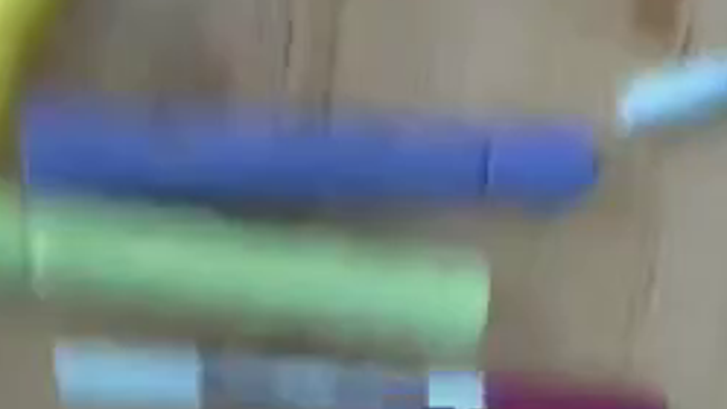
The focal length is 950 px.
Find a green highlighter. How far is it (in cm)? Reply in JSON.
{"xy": [179, 261], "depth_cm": 18.6}
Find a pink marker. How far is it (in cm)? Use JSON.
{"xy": [170, 381], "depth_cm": 19.2}
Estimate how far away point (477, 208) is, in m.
0.22
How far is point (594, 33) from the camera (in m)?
0.23
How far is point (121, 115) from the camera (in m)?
0.20
